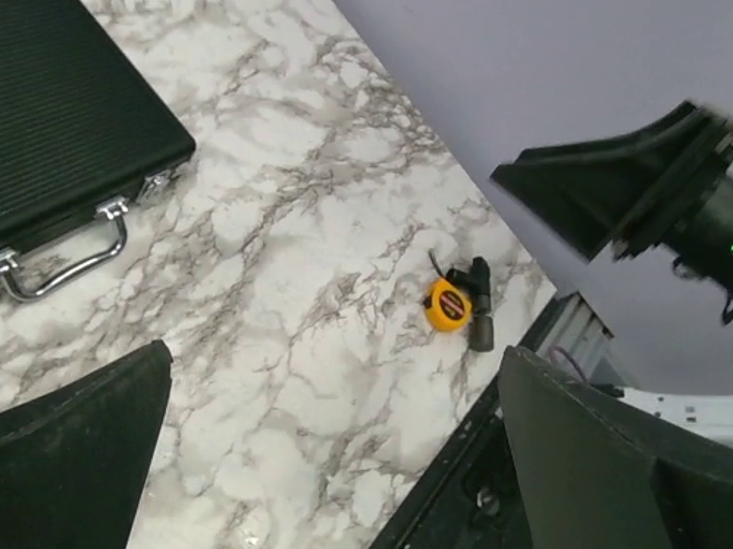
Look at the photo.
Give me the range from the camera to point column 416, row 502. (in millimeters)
Roughly 587 millimeters.
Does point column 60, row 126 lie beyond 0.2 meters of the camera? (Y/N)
Y
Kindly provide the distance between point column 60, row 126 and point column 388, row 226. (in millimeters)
Best guess: 387 millimeters.
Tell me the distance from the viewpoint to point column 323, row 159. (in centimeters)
About 71.9 centimeters.
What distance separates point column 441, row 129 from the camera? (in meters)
Estimated at 0.889 meters.
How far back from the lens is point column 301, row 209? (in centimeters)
Approximately 66.6 centimeters.
